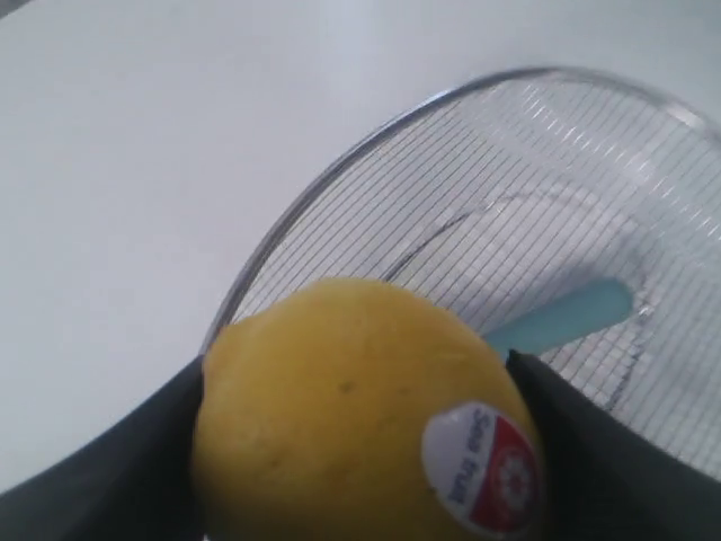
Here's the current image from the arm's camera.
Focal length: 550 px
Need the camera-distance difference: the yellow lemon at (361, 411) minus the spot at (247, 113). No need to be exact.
-275 millimetres.
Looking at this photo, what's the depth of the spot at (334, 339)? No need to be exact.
87 millimetres.
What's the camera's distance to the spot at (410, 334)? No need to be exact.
90 millimetres.
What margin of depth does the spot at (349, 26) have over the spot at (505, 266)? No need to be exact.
83 millimetres.
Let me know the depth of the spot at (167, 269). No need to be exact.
313 millimetres.
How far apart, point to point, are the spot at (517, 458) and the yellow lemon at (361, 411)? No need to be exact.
25 millimetres.
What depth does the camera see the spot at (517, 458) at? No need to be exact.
84 millimetres.
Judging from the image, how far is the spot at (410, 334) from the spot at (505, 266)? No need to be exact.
224 millimetres.
